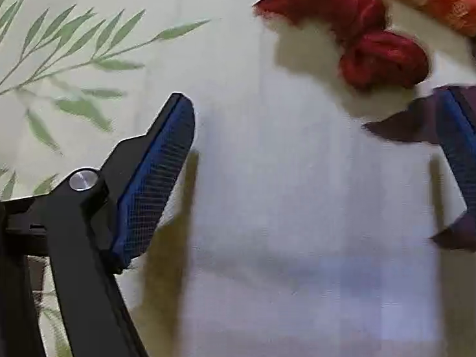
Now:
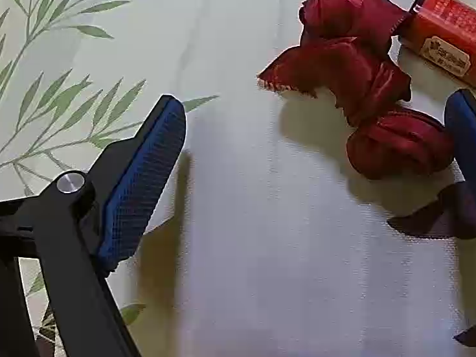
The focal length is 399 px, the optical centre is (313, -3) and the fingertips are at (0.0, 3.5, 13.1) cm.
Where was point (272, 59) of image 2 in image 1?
out of view
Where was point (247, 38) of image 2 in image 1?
out of view
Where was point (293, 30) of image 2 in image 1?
out of view
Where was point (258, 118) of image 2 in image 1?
[253, 40]
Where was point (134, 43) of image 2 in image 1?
out of view
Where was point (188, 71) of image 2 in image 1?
[188, 1]
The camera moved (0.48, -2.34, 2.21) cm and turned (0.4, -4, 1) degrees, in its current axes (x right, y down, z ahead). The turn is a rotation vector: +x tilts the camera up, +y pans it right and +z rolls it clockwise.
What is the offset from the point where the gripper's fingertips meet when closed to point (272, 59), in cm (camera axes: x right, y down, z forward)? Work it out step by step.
Match in image 1: out of view, so can't triangulate
Estimated depth: about 14.1 cm
Right of the camera = (x - centre x) * depth / focal length = (272 - 313) * 14.1 / 399 = -1.4 cm
Down from the camera = (y - centre y) * depth / focal length = (59 - (-3)) * 14.1 / 399 = 2.2 cm
Offset = (right, down, depth) - fingertips = (-1.4, 2.2, 14.1) - (0.0, 3.5, 13.1) = (-1.4, -1.3, 1.0) cm
Between the fingers? maybe
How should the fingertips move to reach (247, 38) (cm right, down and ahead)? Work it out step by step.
Match in image 1: out of view, so can't triangulate
Estimated depth: about 14.7 cm
Right of the camera = (x - centre x) * depth / focal length = (247 - 313) * 14.7 / 399 = -2.4 cm
Down from the camera = (y - centre y) * depth / focal length = (38 - (-3)) * 14.7 / 399 = 1.5 cm
Offset = (right, down, depth) - fingertips = (-2.4, 1.5, 14.7) - (0.0, 3.5, 13.1) = (-2.4, -2.0, 1.6) cm
Between the fingers? no
